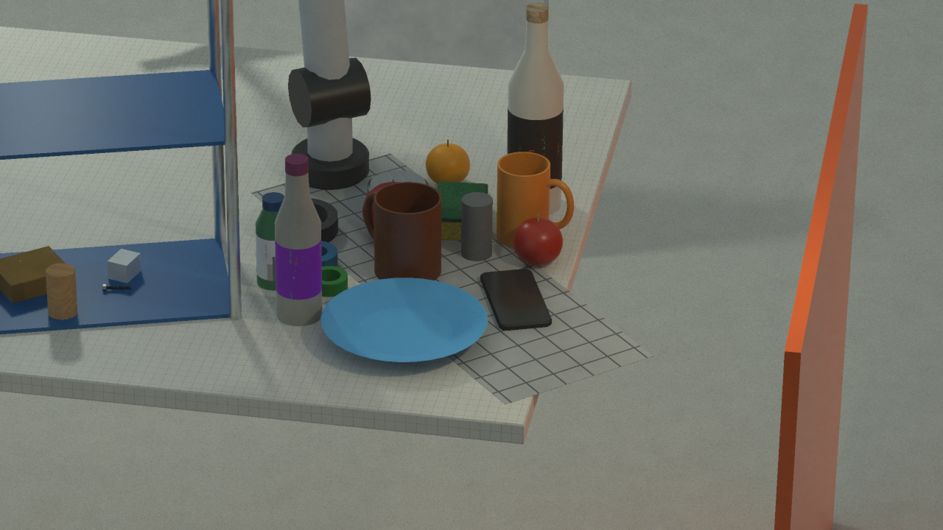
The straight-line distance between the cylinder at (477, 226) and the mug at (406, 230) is twelve centimetres.
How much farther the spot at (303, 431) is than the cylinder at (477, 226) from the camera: one hundred five centimetres.
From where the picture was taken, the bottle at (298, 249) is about four hundred sixty-seven centimetres away.
